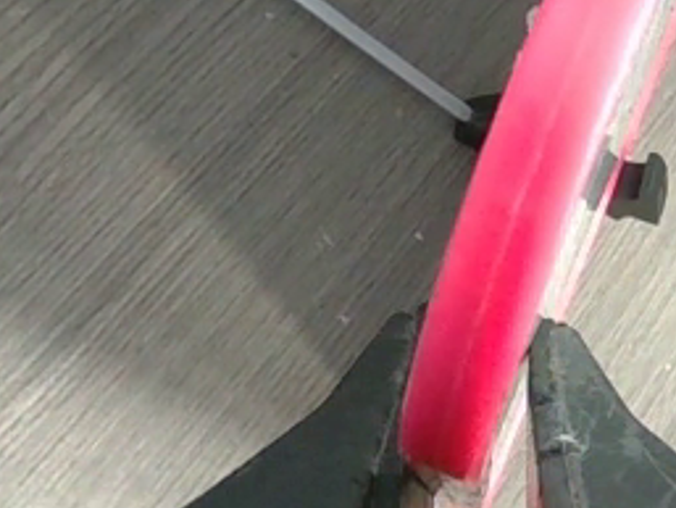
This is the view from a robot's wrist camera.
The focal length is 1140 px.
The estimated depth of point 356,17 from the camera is 320 mm.
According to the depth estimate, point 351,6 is 319 mm from the camera.
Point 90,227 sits 280 mm from the camera.
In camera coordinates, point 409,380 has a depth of 114 mm.
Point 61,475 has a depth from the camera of 280 mm.
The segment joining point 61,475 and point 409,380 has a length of 184 mm.
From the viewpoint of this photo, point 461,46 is 341 mm away.
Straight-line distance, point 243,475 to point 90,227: 194 mm.
